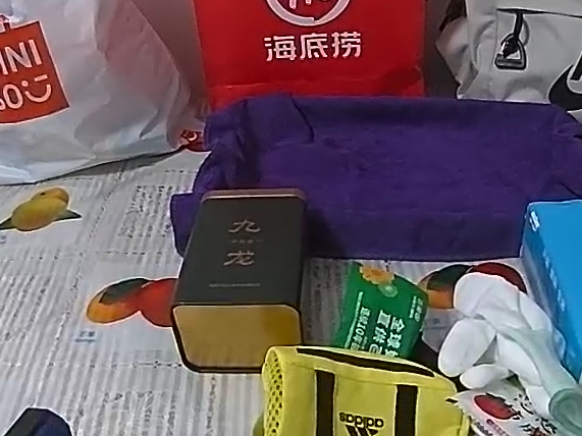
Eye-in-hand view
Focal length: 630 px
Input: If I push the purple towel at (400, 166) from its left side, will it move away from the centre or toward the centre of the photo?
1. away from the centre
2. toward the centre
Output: 1
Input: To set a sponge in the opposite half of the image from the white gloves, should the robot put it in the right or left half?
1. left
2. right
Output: 1
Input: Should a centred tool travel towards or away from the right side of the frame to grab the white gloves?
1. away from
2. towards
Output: 2
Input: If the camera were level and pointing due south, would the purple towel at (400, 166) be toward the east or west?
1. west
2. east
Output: 1
